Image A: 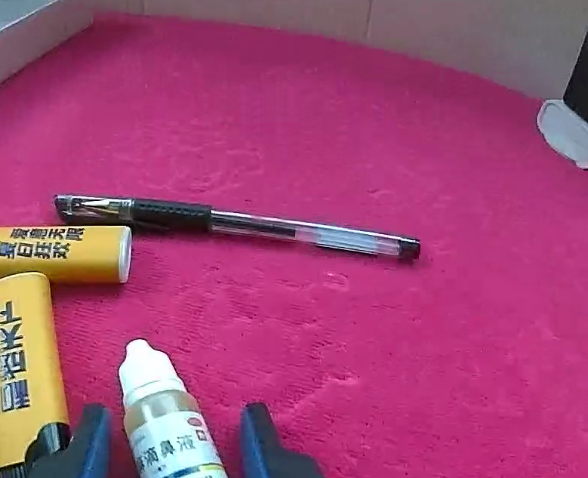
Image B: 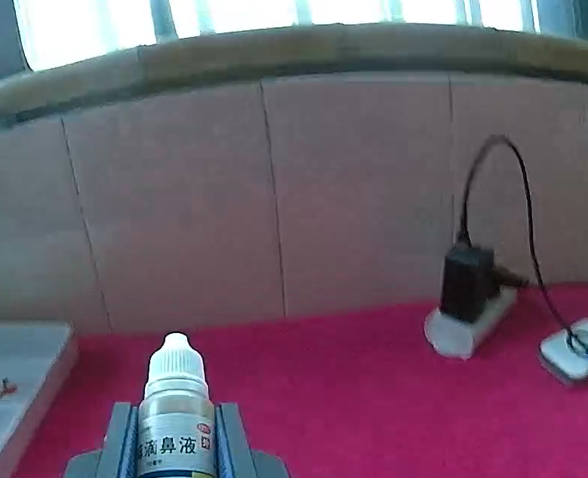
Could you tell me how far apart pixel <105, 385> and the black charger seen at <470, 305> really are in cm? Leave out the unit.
35.6

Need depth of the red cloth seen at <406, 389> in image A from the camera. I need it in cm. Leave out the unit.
14.1

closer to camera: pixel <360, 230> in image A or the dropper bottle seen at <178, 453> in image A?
dropper bottle seen at <178, 453> in image A

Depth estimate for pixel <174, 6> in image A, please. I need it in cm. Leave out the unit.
36.6

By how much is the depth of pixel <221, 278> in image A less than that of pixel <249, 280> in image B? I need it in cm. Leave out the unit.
32.7

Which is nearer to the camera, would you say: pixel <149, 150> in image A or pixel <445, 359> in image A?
pixel <445, 359> in image A

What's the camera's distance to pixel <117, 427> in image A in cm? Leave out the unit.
11.4

